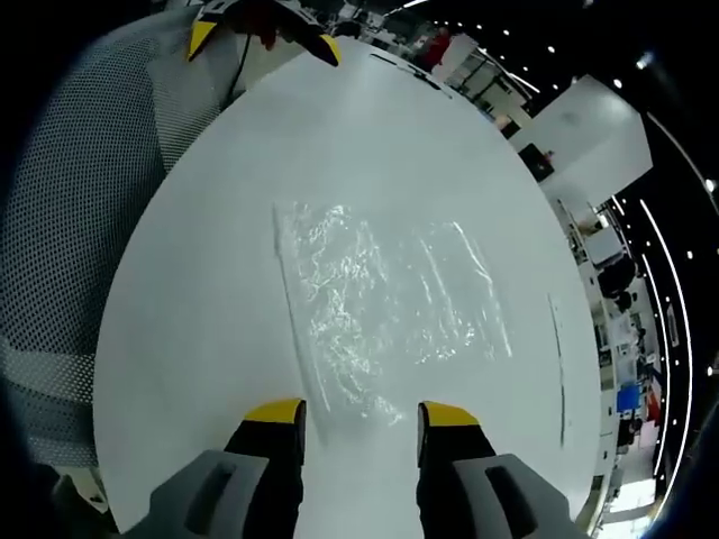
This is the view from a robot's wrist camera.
<question>Quick one: the surface at [560, 345] or the white table at [202, 303], which is farther out from the camera?</question>
<answer>surface at [560, 345]</answer>
<question>In terms of distance to the camera, which is greater: the surface at [223, 248] or the surface at [228, 390]?</question>
<answer>surface at [223, 248]</answer>
<question>What's the z-distance of the surface at [374, 346] from the camera, in centimetres? Just the number.</question>
<answer>16.0</answer>
<question>Which sits further from the lens, the surface at [379, 282] or the surface at [519, 387]?</question>
<answer>surface at [519, 387]</answer>
<question>Give me the range from the camera to the surface at [494, 383]. Answer in centimetres. Just the number.</question>
<answer>20.2</answer>
